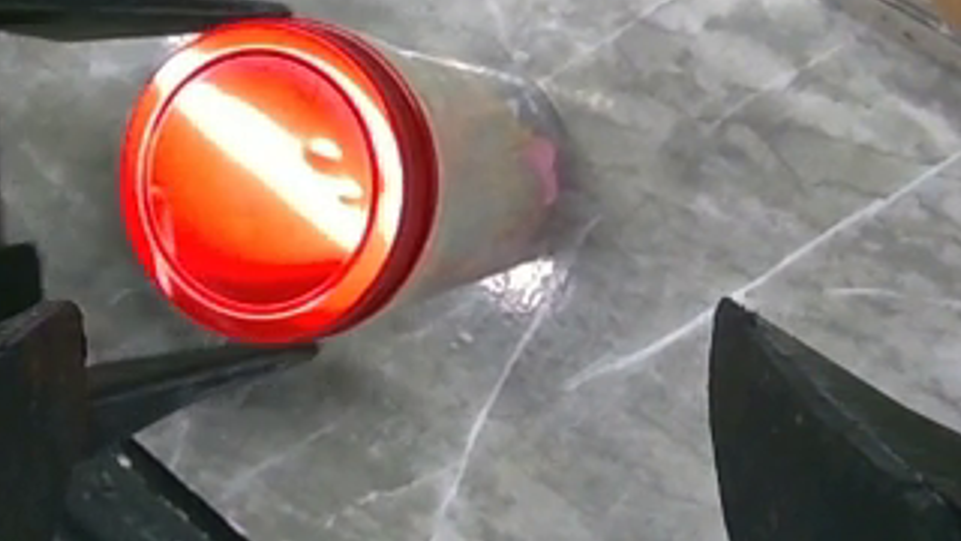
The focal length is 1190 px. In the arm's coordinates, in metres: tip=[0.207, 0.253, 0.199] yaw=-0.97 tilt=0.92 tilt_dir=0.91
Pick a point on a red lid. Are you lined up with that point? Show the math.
Red lid: pixel (277, 160)
Going straight down, the gripper lands at: (666, 244)
Gap right in the image ≈ -0.051 m
Gap up in the image ≈ 0.021 m
Image right, in the arm's axes = (cos(yaw), sin(yaw)) = (cos(-0.97), sin(-0.97)) = (0.565, -0.825)
Image up, in the arm's axes = (-sin(yaw), cos(yaw)) = (0.825, 0.565)
Move = gap right × image right + gap up × image up = -0.051 × (0.565, -0.825) + 0.021 × (0.825, 0.565) = (-0.011, 0.054) m
New position = tip + move = (0.207, 0.253) + (-0.011, 0.054) = (0.196, 0.307) m
Length of the move = √((-0.011)² + 0.054²) = 0.055 m
Lined up (within 0.02 m)? 0.055 ≥ 0.02, so no
